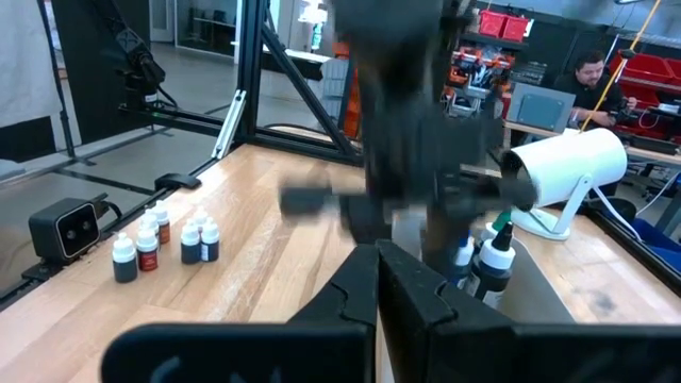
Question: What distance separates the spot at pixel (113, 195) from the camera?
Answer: About 198 cm.

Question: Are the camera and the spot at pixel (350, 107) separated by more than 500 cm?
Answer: No.

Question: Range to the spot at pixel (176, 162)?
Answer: About 253 cm.

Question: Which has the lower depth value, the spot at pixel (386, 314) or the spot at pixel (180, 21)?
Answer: The spot at pixel (386, 314).

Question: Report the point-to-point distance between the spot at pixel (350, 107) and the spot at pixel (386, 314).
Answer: About 260 cm.

